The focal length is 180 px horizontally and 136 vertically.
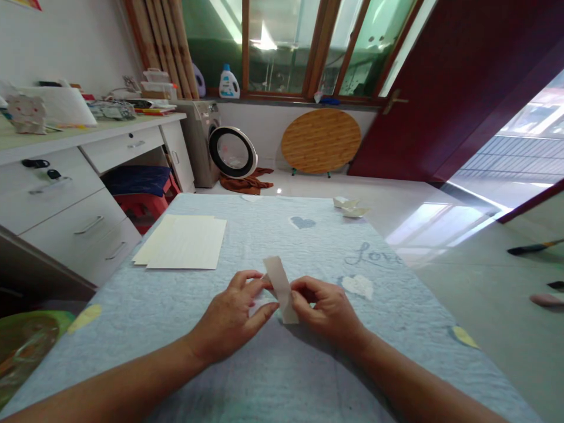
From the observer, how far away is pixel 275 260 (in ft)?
0.911

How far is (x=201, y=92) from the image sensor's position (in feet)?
5.113

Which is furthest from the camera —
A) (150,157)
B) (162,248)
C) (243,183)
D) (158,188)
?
(243,183)

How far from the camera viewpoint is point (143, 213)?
120.0 cm

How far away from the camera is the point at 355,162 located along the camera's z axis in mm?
2324

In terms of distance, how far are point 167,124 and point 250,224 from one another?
0.965m

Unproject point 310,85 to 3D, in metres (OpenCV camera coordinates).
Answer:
(0.257, -1.603, 1.744)

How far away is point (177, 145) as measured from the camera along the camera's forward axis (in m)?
1.035

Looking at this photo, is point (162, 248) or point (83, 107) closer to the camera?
point (162, 248)

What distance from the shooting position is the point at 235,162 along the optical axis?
147.6 centimetres

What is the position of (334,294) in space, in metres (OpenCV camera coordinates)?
(0.067, 0.147, 0.256)

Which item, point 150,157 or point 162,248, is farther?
point 150,157

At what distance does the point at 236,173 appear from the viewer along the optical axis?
1.373 meters

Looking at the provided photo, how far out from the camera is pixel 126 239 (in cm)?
71.5

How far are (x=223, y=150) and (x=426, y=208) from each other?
3.328m

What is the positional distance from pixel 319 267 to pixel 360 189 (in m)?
1.814

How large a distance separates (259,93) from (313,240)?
2.214m

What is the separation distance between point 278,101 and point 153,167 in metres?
1.449

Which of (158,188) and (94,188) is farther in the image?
(158,188)

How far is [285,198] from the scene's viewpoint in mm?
639

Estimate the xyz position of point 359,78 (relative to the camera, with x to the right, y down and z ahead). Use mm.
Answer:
(756, -1760, 1879)

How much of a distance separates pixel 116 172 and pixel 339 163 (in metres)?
2.109

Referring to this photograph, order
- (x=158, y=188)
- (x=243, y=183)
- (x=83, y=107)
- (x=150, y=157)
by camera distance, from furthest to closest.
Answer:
(x=243, y=183) → (x=150, y=157) → (x=158, y=188) → (x=83, y=107)
